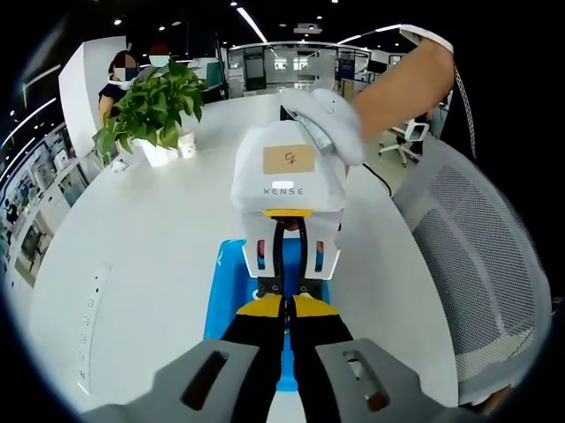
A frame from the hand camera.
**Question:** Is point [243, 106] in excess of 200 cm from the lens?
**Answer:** no

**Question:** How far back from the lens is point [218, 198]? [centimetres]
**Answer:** approx. 35.9 cm

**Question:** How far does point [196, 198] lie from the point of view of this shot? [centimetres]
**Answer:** approx. 36.4 cm

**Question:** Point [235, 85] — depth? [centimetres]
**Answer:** approx. 320.2 cm

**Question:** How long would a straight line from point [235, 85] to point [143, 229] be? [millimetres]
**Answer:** approx. 4047 mm

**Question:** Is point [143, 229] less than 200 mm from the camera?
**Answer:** no

